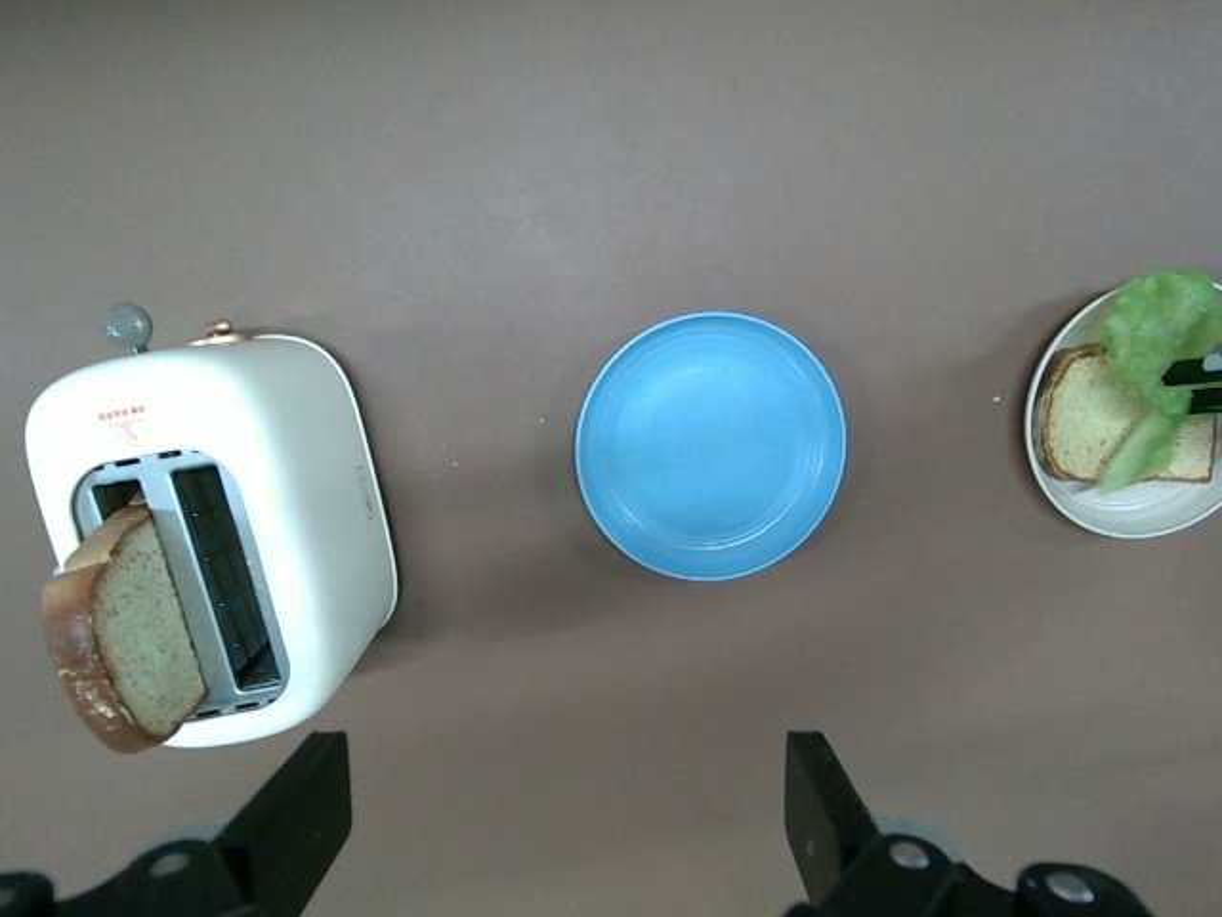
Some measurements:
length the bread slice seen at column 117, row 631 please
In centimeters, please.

Around 10.4 centimeters long.

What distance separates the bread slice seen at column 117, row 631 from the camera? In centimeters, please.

Depth: 34.2 centimeters.

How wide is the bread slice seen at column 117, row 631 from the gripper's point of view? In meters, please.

0.070 meters wide.

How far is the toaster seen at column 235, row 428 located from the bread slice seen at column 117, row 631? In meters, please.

Close to 0.110 meters.

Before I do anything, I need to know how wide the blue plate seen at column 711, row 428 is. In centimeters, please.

Somewhere near 19.8 centimeters.

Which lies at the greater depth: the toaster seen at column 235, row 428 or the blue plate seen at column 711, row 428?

the blue plate

